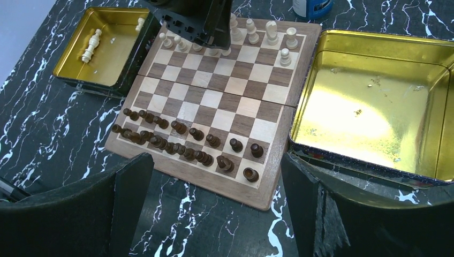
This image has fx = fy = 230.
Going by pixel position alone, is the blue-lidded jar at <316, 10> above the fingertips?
Yes
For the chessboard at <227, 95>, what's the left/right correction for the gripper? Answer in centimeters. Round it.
Right by 1 cm
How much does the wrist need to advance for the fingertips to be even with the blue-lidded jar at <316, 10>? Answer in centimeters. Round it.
30 cm
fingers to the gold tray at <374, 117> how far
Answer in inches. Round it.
10 in
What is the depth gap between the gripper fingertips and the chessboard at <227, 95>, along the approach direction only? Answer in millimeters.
187 mm
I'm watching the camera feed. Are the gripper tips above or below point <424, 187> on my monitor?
Above
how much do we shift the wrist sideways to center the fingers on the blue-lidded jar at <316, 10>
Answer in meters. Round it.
Right by 0.15 m
